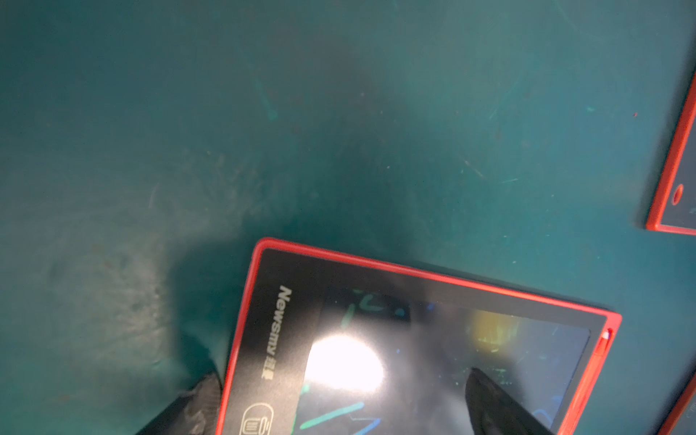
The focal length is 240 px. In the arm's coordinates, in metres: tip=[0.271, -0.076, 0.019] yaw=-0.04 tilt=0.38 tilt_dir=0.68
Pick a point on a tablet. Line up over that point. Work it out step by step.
Tablet: at (363, 339)
Where the gripper would land: (339, 357)
Gap right in the image: about 0.011 m
Gap up in the image: about 0.006 m
Image right, in the arm's axes = (cos(yaw), sin(yaw)) = (cos(-0.04), sin(-0.04)) = (0.999, -0.040)
Image up, in the arm's axes = (-sin(yaw), cos(yaw)) = (0.040, 0.999)
Move = gap right * image right + gap up * image up = 0.011 * (0.999, -0.040) + 0.006 * (0.040, 0.999) = (0.011, 0.006) m
Target = tip + move = (0.271, -0.076) + (0.011, 0.006) = (0.282, -0.070) m
Length of the move = sqrt(0.011^2 + 0.006^2) = 0.013 m
Lined up before moving (within 0.02 m)? 0.013 < 0.02, so yes
